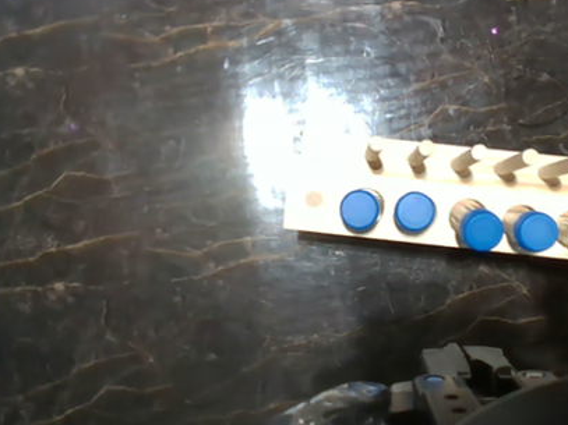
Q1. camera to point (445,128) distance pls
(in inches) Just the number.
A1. 16.6

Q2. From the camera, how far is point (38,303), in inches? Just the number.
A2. 17.6

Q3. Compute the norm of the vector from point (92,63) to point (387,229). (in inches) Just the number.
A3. 9.4

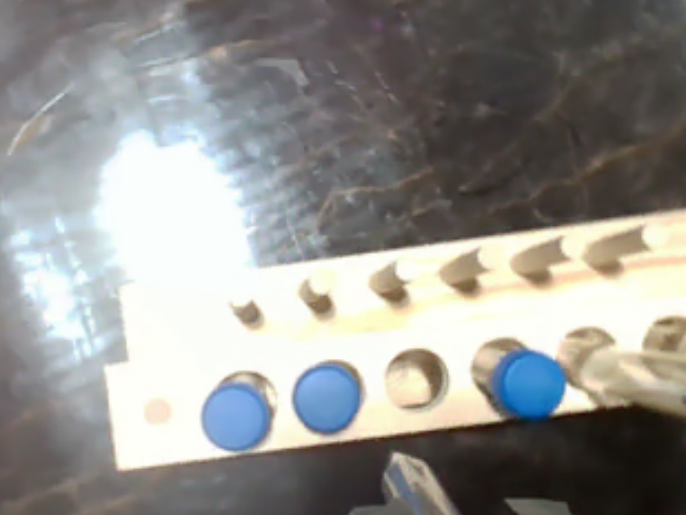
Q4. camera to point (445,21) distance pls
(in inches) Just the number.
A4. 16.9

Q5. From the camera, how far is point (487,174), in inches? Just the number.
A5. 16.8

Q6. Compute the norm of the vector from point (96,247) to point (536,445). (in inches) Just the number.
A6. 7.8

